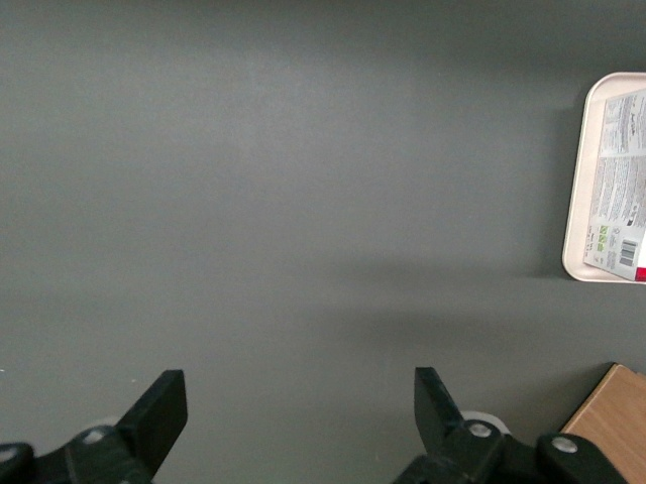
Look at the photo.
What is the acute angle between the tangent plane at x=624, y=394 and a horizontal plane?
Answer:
89°
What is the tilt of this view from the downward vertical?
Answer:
11°
